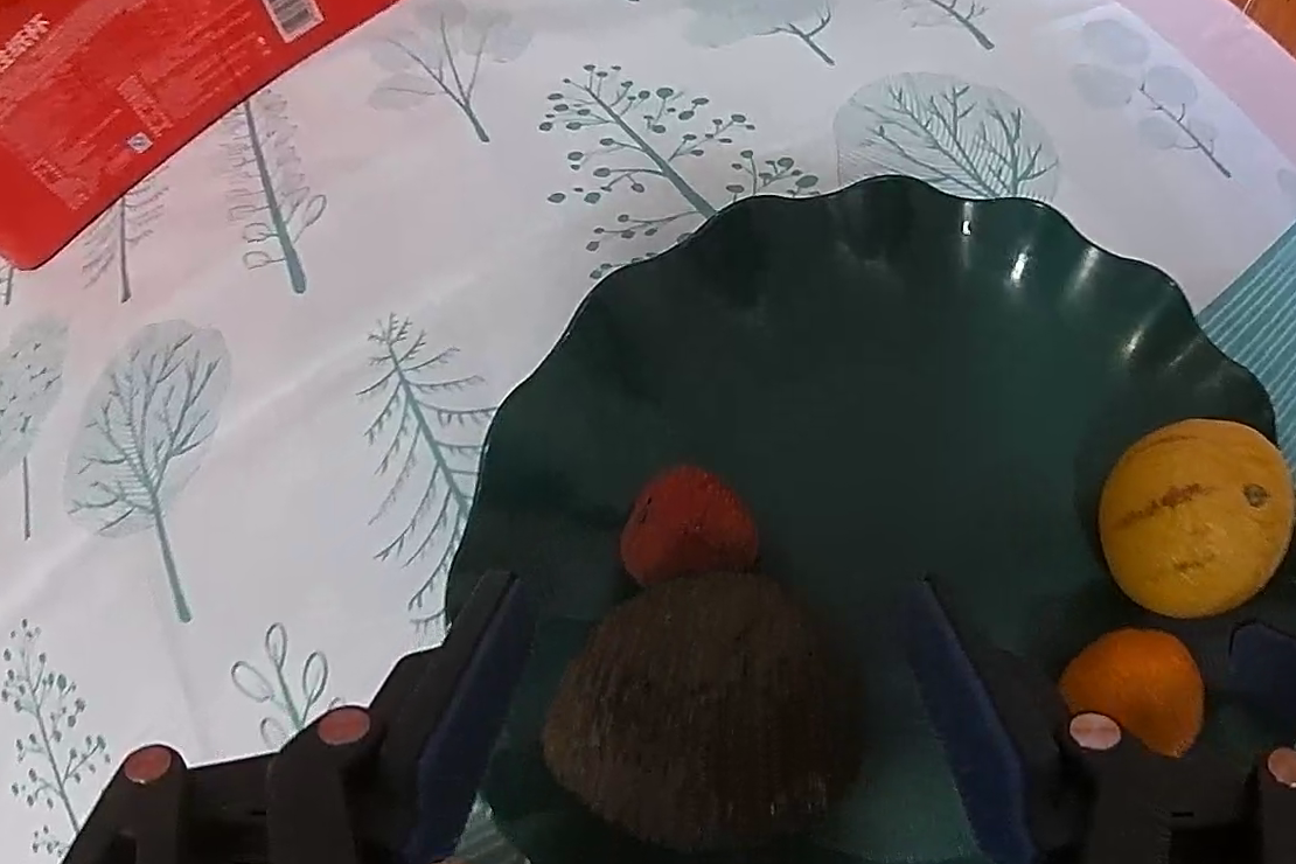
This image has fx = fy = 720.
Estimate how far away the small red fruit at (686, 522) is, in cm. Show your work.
Actual size ≈ 3.0 cm
Edge pixels: (621, 533), (749, 512)
Size in pixels = √((749 − 621)² + (533 − 512)²) = 130 px
Distance from the camera = focal length × actual size ÷ size in pixels = 720 × 3.0 ÷ 130 = 16.6 cm
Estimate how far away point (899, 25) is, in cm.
27.7
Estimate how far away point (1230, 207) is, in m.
0.236
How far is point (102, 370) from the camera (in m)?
0.222
